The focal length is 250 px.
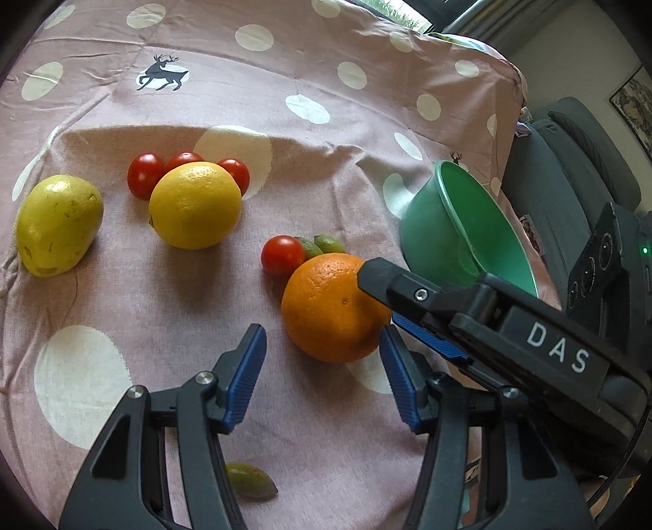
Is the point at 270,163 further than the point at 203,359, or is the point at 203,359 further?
the point at 270,163

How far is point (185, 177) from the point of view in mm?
106

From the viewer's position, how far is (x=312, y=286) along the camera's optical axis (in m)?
0.12

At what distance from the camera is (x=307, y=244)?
6.46 inches

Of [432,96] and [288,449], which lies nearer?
[288,449]

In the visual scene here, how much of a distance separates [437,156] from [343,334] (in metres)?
0.47

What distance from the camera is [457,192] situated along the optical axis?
26.3 cm

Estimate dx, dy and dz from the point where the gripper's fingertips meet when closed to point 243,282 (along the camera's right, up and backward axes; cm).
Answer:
(-5.1, 2.5, -1.6)

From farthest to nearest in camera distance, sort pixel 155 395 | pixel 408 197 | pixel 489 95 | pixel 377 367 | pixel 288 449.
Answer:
pixel 489 95, pixel 408 197, pixel 377 367, pixel 288 449, pixel 155 395

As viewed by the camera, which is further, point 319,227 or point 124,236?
point 319,227

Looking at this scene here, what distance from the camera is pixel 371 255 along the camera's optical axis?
0.18 meters

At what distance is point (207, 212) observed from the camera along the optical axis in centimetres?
11.4

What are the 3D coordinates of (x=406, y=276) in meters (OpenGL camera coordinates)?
(0.031, -0.004, -0.094)

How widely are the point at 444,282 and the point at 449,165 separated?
5.42 inches

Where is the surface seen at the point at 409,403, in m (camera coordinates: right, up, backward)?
(0.027, -0.044, -0.069)

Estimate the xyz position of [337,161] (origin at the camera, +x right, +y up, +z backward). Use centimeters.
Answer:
(1.0, 9.4, -20.8)

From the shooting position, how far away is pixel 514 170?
0.55 metres

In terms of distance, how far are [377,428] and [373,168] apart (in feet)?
0.72

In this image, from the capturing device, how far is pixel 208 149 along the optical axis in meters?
0.15

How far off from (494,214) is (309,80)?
0.34 m

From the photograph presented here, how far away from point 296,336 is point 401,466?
10.9 centimetres

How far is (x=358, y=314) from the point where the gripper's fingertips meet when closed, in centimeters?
2.3

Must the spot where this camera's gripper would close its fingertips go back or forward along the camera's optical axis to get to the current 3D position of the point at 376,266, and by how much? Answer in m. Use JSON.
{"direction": "back", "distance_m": 0.020}

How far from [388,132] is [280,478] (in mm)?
442

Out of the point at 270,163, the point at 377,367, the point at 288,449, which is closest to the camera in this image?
the point at 288,449

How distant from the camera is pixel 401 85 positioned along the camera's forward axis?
406 mm

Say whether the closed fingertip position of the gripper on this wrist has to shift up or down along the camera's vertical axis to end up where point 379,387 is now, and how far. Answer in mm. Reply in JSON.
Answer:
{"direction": "down", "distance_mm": 42}
